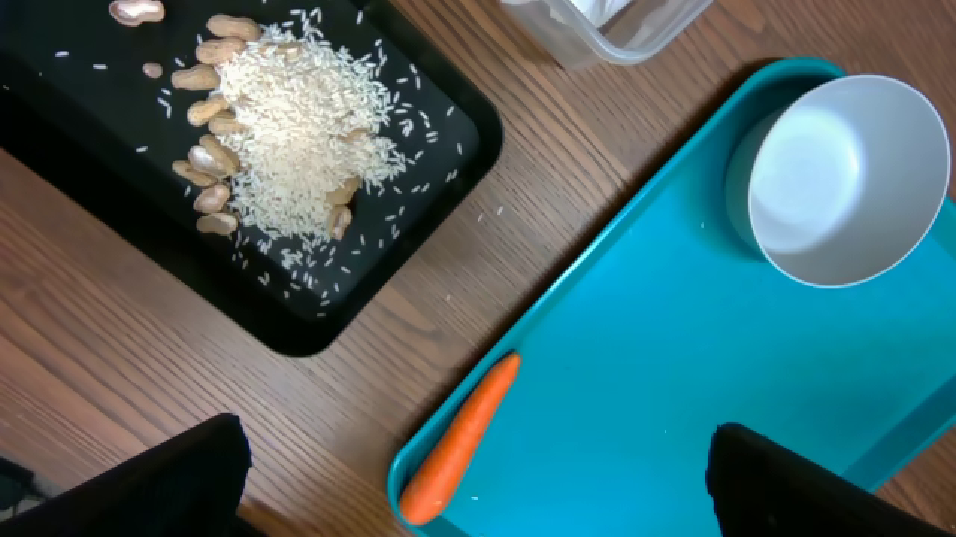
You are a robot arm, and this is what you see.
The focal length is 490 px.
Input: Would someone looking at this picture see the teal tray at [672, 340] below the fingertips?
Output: No.
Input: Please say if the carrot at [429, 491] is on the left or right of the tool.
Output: left
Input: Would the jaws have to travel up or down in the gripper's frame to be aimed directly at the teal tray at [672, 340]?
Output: Shift down.
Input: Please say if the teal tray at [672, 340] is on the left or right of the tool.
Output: right
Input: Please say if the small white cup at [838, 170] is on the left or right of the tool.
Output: right
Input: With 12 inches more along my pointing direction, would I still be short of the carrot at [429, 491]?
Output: No
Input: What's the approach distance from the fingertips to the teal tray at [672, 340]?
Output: Roughly 21.4 centimeters ahead of the tips.
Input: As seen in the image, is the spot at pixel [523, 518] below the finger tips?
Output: Yes.
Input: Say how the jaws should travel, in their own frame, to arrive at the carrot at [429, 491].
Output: Move 3.3 centimeters left, 20.2 centimeters down and 15.3 centimeters forward.
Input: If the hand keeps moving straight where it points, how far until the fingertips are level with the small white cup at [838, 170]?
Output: 24.3 centimeters.
